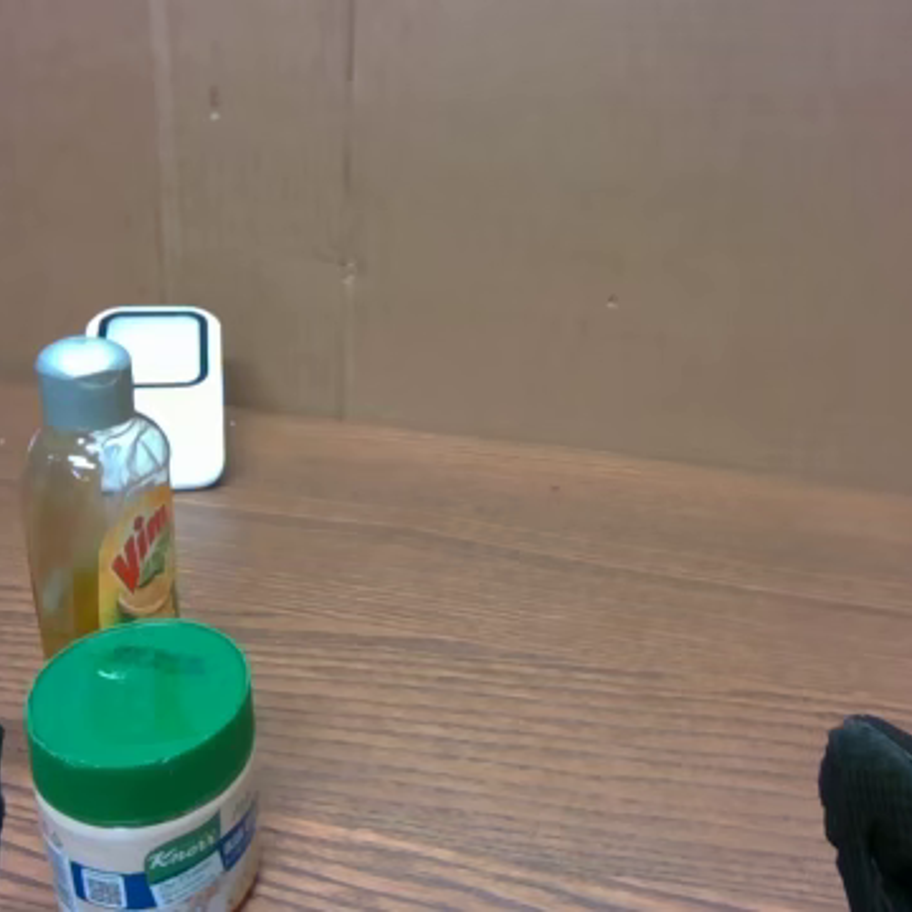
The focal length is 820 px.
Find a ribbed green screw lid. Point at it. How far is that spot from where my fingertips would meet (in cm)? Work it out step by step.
Where the fingertips would meet: at (429, 754), depth ~ 9.5 cm
Ribbed green screw lid: at (143, 692), depth ~ 24.6 cm
Ahead = object depth - fingertip depth = 24.6 - 9.5 = 15.1 cm
Right of the fingertips ~ -8.6 cm
Down from the fingertips ~ 3.7 cm
Total distance = sqrt(ahead**2 + right**2 + down**2) = sqrt(15.1**2 + (-8.6)**2 + 3.7**2) = 17.8 cm
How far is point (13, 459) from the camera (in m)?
0.558
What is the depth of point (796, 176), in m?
0.521
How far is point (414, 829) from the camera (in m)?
0.307
